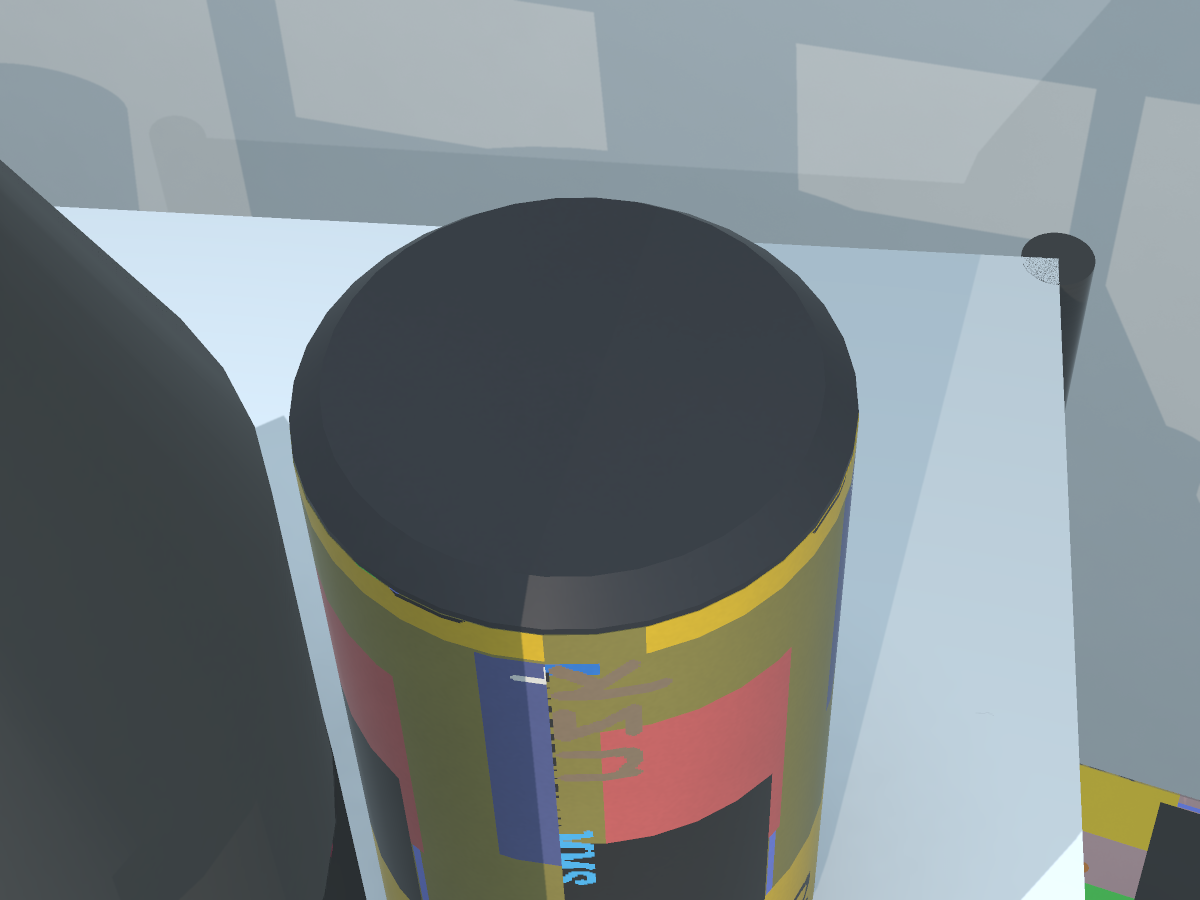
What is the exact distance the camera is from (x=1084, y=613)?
1.05 meters

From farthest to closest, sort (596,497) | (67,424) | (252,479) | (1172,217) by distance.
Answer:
(1172,217) > (596,497) > (252,479) > (67,424)

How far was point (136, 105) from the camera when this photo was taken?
1.03m

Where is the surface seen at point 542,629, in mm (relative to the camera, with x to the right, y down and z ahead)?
(-6, 19, 235)

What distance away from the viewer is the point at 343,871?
0.19 metres

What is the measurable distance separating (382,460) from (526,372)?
20 mm

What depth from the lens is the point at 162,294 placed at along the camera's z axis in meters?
0.43

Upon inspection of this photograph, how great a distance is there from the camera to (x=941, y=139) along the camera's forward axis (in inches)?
33.90

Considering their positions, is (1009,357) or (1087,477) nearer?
(1009,357)

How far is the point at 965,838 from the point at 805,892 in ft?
0.14

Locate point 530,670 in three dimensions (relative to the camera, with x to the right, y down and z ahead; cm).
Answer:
(-0.8, 2.4, 24.1)

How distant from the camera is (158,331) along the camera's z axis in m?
0.16

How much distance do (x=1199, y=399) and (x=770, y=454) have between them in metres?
0.71

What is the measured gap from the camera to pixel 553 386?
0.826 feet

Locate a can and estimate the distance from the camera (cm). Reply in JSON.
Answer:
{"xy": [582, 553], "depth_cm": 23.6}

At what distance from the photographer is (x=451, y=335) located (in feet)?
0.84

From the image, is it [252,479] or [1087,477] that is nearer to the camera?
[252,479]

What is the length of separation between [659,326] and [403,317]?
1.19 inches
